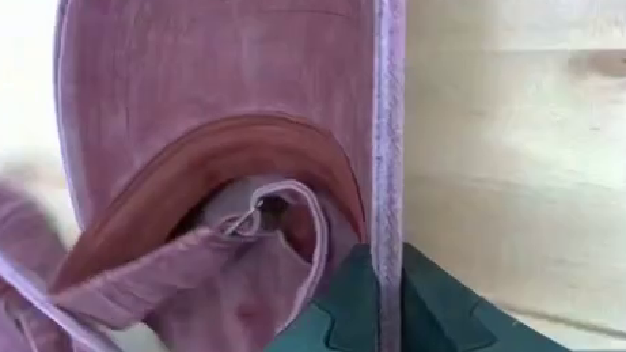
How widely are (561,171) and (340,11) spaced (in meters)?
0.092

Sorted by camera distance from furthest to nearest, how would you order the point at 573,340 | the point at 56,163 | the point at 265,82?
the point at 56,163, the point at 265,82, the point at 573,340

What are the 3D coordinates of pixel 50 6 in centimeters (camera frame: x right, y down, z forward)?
(-17.4, -11.3, 31.2)

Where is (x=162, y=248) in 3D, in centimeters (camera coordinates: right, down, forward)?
(-5.9, 2.9, 17.8)

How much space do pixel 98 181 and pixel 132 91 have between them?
0.040 meters

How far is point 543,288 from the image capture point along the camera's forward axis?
138 mm

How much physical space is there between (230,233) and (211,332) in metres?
0.048

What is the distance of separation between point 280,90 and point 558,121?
0.326 feet

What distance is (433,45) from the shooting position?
0.161 m

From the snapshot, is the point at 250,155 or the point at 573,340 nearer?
the point at 573,340

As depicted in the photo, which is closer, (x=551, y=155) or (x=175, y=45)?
(x=551, y=155)

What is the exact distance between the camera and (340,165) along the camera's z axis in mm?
153

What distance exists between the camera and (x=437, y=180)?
0.159 m

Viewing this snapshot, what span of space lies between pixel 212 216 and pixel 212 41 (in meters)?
0.070

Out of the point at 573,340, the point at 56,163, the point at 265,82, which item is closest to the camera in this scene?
the point at 573,340

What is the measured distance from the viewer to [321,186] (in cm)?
15.9

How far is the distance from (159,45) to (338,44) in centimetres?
7.4

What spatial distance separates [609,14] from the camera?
0.131 meters

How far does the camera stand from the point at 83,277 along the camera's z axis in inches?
7.41

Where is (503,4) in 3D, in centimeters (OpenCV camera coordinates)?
(6.6, -5.9, 14.8)

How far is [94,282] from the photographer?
0.181 m

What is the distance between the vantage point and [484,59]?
0.496ft
